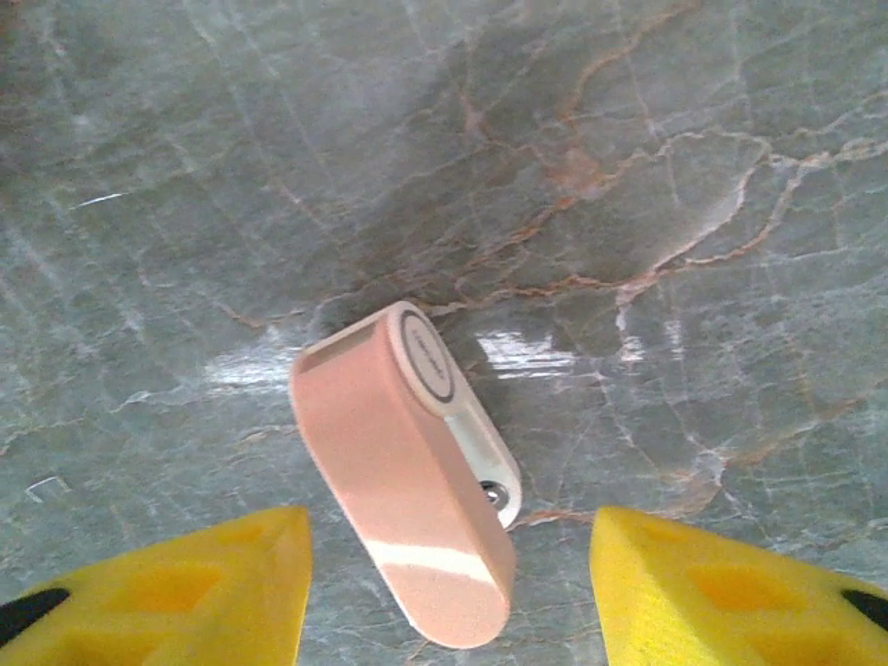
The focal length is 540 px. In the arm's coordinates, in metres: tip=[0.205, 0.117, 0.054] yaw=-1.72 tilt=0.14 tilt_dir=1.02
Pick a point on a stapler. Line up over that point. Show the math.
Stapler: at (410, 486)
Spot straight below the gripper: (456, 503)
Gap right in the image ~ -0.009 m
Gap up in the image ~ 0.003 m
Image right, in the arm's axes = (cos(yaw), sin(yaw)) = (cos(-1.72), sin(-1.72)) = (-0.149, -0.989)
Image up, in the arm's axes = (-sin(yaw), cos(yaw)) = (0.989, -0.149)
Move = gap right * image right + gap up * image up = -0.009 * (-0.149, -0.989) + 0.003 * (0.989, -0.149) = (0.004, 0.008) m
New position = tip + move = (0.205, 0.117) + (0.004, 0.008) = (0.209, 0.125) m
Distance to move = sqrt(0.004**2 + 0.008**2) = 0.009 m
Lined up already (within 0.02 m)? 0.009 < 0.02, so yes
